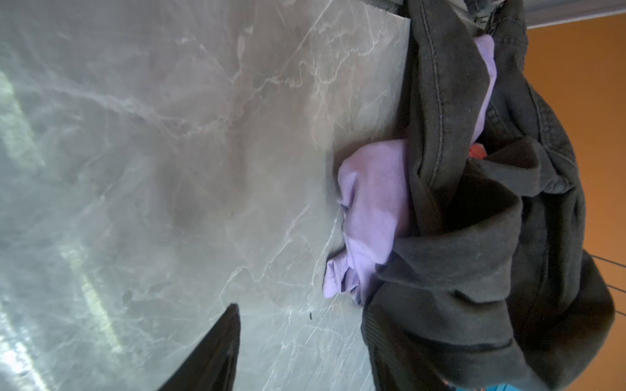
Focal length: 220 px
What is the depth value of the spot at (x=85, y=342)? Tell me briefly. Looks like 10.4 cm.
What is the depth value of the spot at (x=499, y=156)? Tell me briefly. Looks like 20.9 cm.
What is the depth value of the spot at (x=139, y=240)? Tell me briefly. Looks like 10.6 cm.
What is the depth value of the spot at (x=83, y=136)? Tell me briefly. Looks like 8.5 cm.
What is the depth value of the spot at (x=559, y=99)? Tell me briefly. Looks like 34.7 cm.
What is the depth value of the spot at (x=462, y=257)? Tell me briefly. Looks like 12.6 cm.
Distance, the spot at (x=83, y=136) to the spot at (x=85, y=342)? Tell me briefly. About 9.1 cm, straight-line.
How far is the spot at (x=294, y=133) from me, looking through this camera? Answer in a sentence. That's 14.4 cm.
